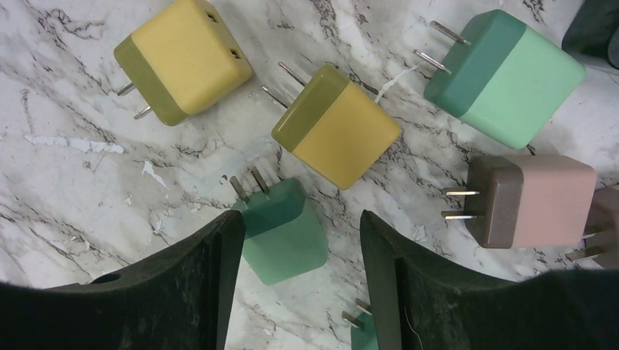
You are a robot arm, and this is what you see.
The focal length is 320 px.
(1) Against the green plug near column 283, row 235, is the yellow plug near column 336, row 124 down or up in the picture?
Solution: up
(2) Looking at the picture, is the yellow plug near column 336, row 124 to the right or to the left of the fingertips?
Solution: right
